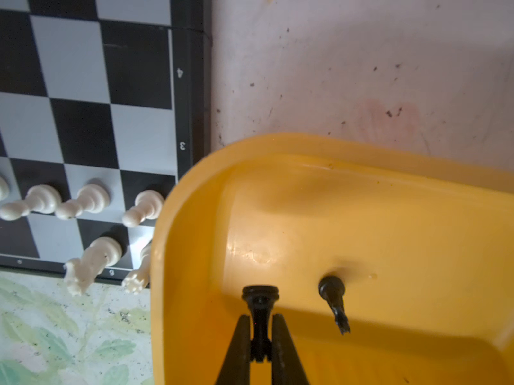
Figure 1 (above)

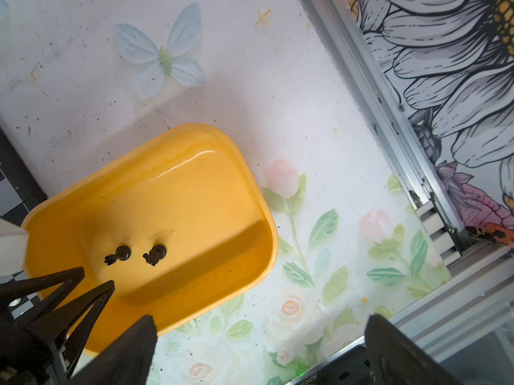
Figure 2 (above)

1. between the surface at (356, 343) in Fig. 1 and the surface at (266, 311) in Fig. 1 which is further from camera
The surface at (356, 343) in Fig. 1.
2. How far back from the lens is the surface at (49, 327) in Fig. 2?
Approx. 16.3 cm.
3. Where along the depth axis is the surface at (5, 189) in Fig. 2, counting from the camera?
Approx. 26.5 cm.
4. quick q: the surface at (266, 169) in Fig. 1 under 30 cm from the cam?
Yes.
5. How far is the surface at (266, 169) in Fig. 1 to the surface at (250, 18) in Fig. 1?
Approx. 7.1 cm.
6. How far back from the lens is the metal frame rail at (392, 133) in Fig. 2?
Approx. 27.7 cm.
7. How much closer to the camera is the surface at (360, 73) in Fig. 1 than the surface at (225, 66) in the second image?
15.2 cm.
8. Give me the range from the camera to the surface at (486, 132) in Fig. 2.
Approx. 22.3 cm.
